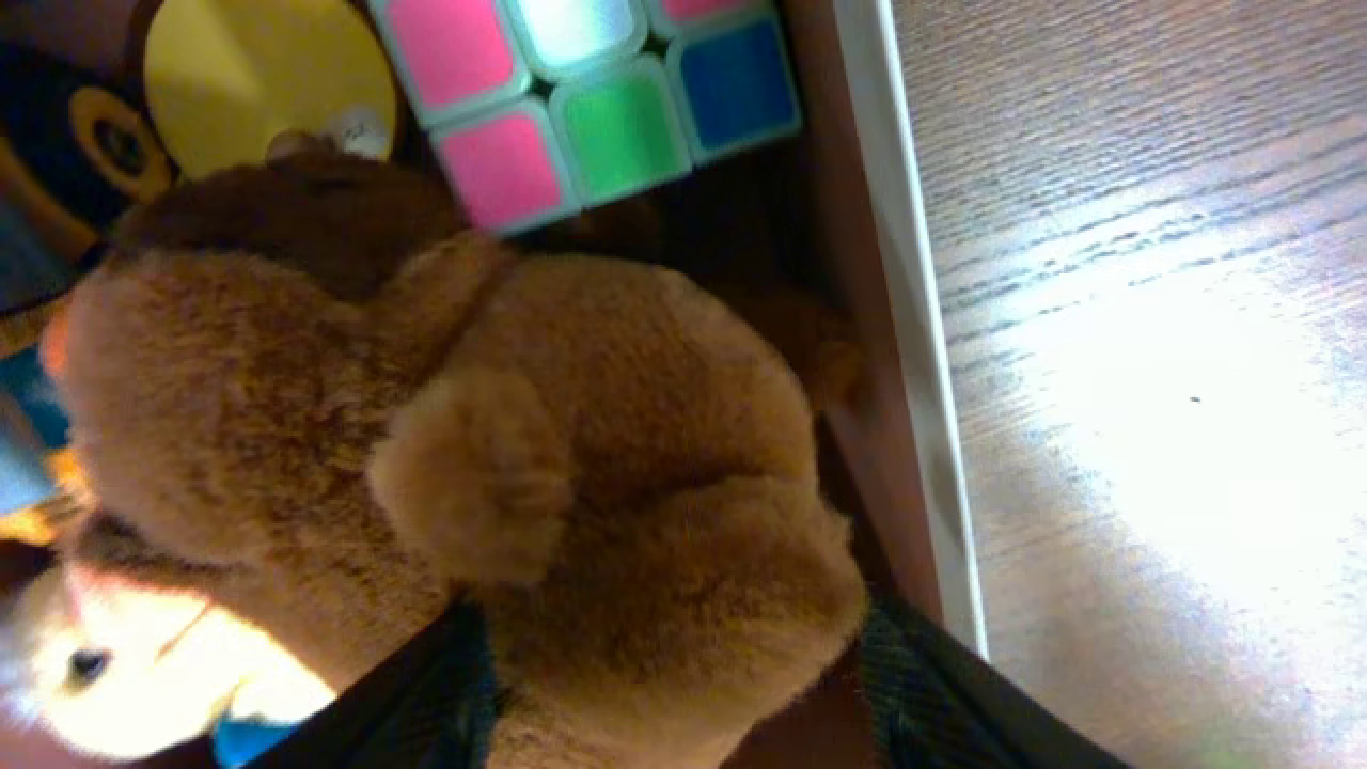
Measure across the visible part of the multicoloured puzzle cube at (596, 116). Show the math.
Real span ≈ 5.8 cm
Opposite edges: (417, 116), (799, 116)
Apparent span = 799 - 417 = 382 px
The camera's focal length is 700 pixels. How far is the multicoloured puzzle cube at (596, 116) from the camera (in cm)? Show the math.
Depth = focal length * real span / apparent span = 700 * 5.8 / 382 = 10.6 cm
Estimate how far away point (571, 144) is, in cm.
10.7
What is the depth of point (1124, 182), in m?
0.178
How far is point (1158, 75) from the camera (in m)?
0.169
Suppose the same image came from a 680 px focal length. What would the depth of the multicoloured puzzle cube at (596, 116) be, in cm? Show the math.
Depth = focal length * real span / apparent span = 680 * 5.8 / 382 = 10.3 cm
